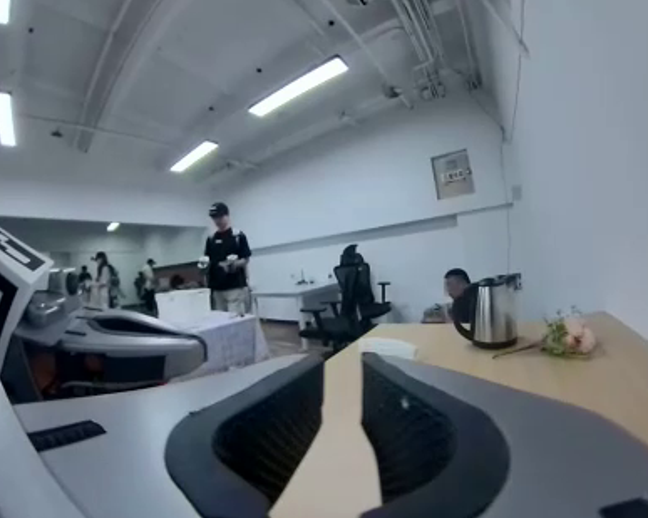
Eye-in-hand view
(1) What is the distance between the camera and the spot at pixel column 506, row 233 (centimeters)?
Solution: approximately 240.0 centimeters
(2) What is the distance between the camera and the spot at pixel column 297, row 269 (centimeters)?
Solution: approximately 431.7 centimeters
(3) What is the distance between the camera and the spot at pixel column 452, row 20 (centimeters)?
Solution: approximately 161.0 centimeters
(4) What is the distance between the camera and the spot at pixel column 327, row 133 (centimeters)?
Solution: approximately 368.2 centimeters
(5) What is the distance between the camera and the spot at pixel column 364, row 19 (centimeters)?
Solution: approximately 175.1 centimeters
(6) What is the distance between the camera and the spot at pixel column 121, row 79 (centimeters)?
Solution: approximately 205.8 centimeters
